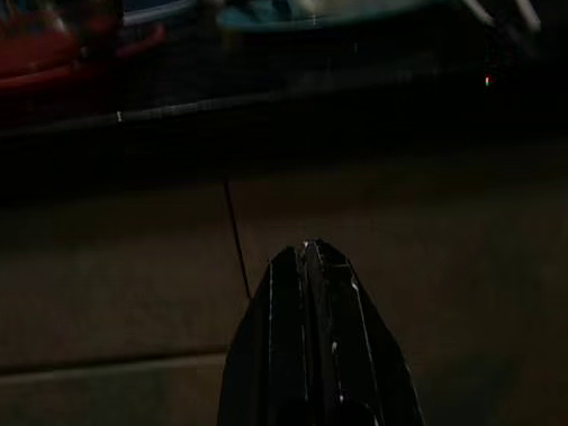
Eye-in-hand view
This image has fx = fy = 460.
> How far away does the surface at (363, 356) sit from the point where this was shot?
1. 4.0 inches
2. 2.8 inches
2.
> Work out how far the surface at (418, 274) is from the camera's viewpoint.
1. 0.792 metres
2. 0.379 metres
2.
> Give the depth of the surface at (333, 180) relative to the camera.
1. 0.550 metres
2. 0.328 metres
2.
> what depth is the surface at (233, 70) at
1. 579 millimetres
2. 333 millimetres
2.
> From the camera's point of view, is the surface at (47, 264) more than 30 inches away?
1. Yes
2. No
2.
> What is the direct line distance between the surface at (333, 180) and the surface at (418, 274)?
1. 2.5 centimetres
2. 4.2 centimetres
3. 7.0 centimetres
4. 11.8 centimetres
4.
